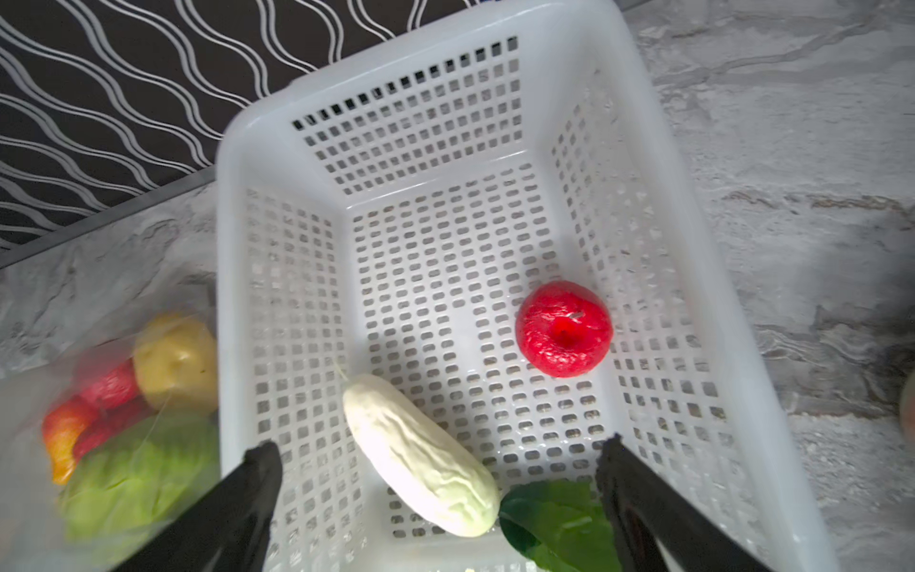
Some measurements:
> What's the approach distance from the fingertips to the green leaf located at 559,525?
5.5 centimeters.
> sideways and vertical correction to aim the gripper at the green leaf located at 559,525?
Right: 7.8 centimeters; down: 14.1 centimeters.
